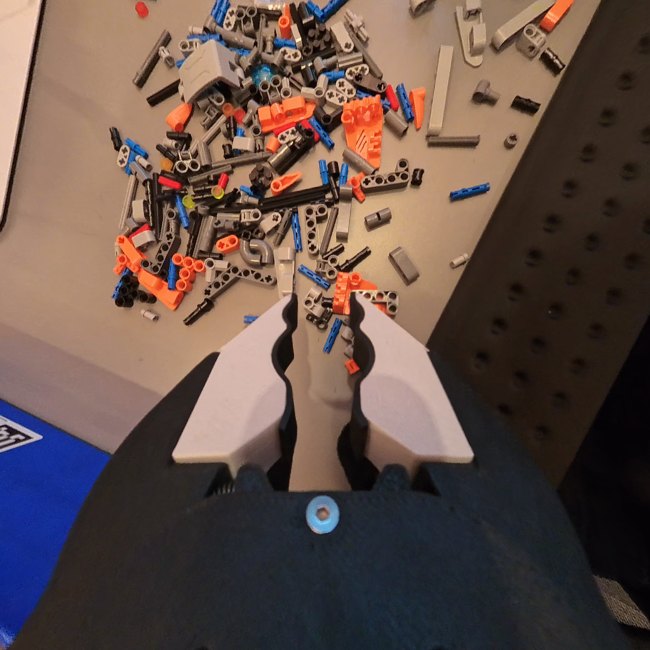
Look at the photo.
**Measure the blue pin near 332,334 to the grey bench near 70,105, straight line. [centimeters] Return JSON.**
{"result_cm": 25.7}

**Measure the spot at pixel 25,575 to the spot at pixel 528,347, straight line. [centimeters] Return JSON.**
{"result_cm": 25.1}

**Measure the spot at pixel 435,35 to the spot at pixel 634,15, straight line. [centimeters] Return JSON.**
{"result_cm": 10.5}

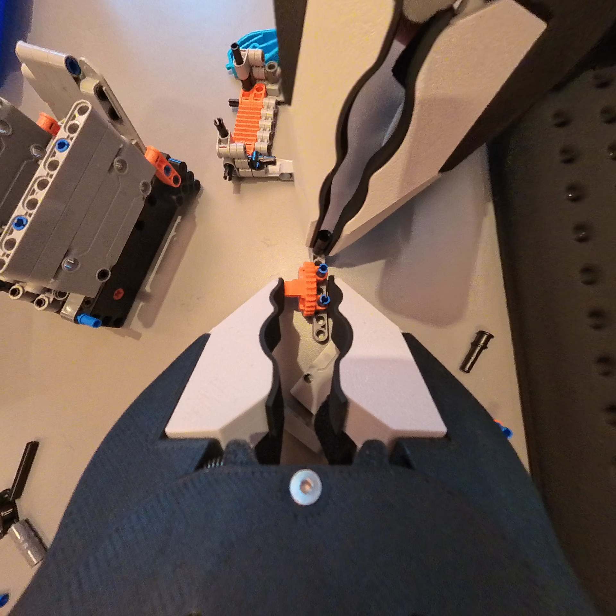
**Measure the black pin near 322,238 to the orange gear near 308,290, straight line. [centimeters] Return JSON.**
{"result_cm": 3.0}

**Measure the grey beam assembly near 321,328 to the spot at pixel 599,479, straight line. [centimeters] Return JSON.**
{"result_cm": 13.9}

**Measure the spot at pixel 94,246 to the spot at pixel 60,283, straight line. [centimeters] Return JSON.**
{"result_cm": 2.0}

